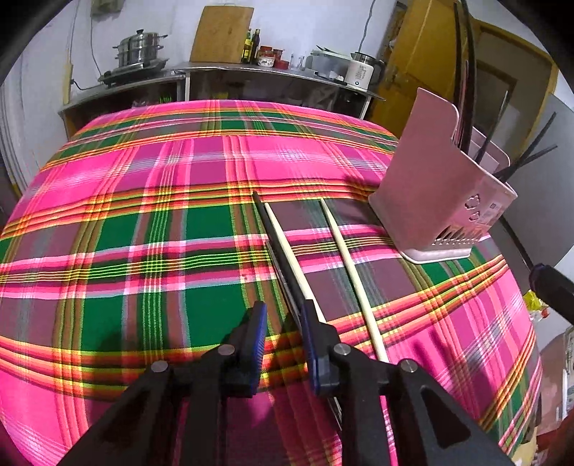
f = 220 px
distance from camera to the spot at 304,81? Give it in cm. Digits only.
112.9
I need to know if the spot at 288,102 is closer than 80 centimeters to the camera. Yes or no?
no
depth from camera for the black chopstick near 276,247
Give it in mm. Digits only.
159
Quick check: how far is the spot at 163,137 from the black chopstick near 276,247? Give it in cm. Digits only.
23.4
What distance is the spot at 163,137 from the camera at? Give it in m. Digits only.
0.238
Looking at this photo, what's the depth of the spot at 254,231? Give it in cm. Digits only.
16.6
